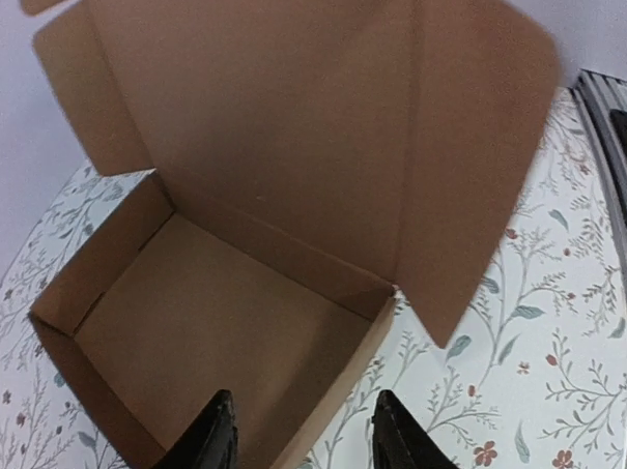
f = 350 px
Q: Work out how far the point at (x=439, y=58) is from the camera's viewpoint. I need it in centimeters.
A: 10.3
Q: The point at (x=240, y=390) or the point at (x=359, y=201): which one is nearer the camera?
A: point at (x=359, y=201)
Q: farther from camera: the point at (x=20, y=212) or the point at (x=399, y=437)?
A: point at (x=20, y=212)
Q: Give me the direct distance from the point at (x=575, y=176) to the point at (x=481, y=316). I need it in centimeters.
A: 20.7
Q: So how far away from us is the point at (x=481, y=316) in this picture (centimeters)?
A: 25.0
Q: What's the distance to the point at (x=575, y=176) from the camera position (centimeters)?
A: 30.8
